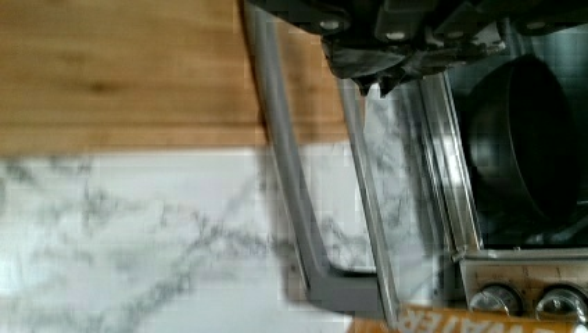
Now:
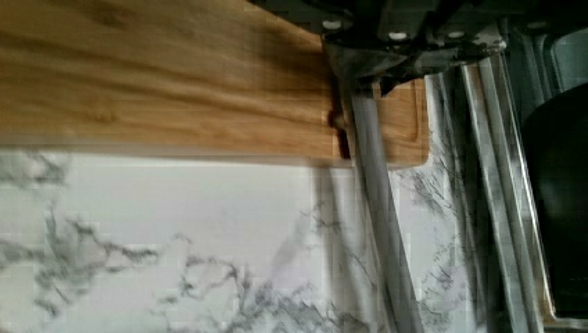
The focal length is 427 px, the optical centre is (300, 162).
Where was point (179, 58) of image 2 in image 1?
[143, 102]
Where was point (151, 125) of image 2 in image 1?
[128, 142]
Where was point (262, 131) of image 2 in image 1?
[202, 134]
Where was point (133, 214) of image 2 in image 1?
[129, 187]
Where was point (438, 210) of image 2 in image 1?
[389, 168]
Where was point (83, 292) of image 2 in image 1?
[104, 227]
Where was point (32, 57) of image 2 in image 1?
[64, 118]
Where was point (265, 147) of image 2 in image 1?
[205, 144]
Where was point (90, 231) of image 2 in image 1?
[105, 198]
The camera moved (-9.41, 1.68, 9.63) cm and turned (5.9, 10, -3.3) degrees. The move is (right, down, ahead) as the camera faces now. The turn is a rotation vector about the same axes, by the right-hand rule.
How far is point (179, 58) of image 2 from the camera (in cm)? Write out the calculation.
Match in image 1: (143, 102)
Lens distortion: small
Corrected for the turn = (143, 102) rotated by (-5.9, -10, 3.3) degrees = (57, 131)
Shift in x = 57 - 179 = -122 px
Pixels from centre = 57 - 300 = -243 px
Depth = (focal length * move right - pixels from centre * move ahead) / shift = (427 * (-9.41) - (-243) * 9.63) / (-122) = (-4018.07 - (-2340.09)) / (-122) = -1677.98 / (-122) = 13.8 cm
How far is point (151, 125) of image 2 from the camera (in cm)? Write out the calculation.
Match in image 1: (128, 142)
Lens distortion: small
Corrected for the turn = (128, 142) rotated by (-5.9, -10, 3.3) degrees = (34, 173)
Shift in x = 34 - 151 = -117 px
Pixels from centre = 34 - 300 = -266 px
Depth = (focal length * move right - pixels from centre * move ahead) / shift = (427 * (-9.41) - (-266) * 9.63) / (-117) = (-4018.07 - (-2561.58)) / (-117) = -1456.49 / (-117) = 12.4 cm
